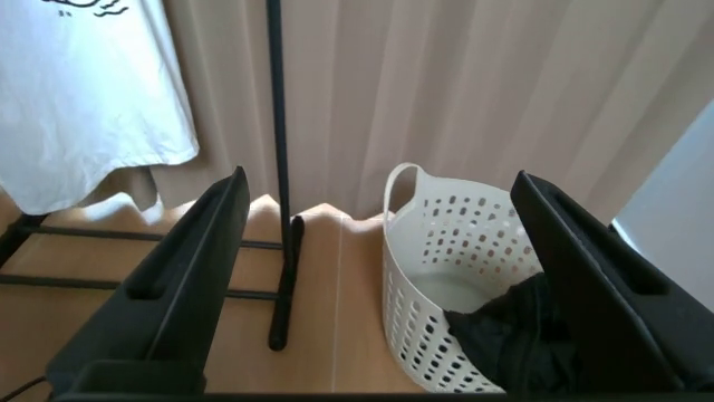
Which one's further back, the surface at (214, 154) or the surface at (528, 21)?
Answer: surface at (214, 154)
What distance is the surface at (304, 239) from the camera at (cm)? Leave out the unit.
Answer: 109.3
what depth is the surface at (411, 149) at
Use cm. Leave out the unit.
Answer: 98.7
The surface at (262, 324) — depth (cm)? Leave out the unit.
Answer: 87.3
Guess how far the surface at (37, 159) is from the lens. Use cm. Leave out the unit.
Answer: 61.3
